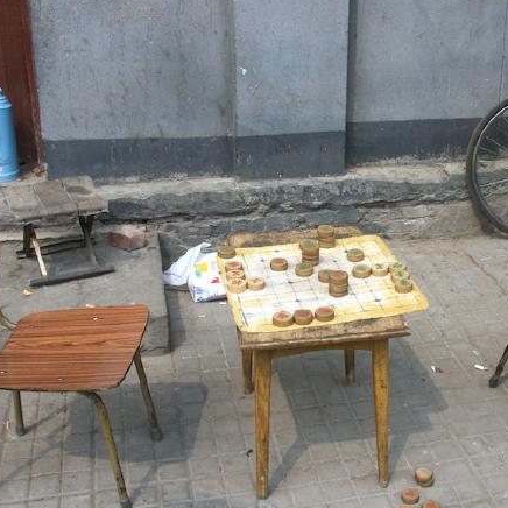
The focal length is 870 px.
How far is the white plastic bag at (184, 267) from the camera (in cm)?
507.4
